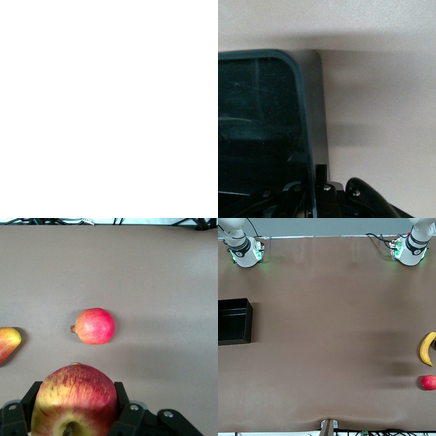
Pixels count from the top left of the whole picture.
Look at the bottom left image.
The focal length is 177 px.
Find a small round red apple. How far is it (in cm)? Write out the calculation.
Pixel: (76, 397)
Edge pixels: (35, 399), (117, 399)
Size in the image = 117 - 35 = 82 px
Real size ≈ 5.9 cm
Distance = focal length · real size / size in the image = 177 · 5.9 / 82 = 12.7 cm
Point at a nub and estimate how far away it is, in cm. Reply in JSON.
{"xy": [73, 328], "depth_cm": 35.0}
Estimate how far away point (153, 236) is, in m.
0.374
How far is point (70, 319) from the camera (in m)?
0.391
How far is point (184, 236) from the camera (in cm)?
37.0
